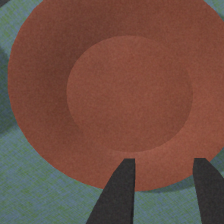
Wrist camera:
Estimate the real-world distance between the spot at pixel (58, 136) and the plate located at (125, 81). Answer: About 9.3 centimeters
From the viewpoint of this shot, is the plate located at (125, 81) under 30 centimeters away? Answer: Yes
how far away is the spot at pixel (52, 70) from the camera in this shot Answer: About 22.9 centimeters
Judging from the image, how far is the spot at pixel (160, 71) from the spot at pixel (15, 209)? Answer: About 26.3 centimeters
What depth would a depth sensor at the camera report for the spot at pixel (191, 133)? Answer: About 24.4 centimeters
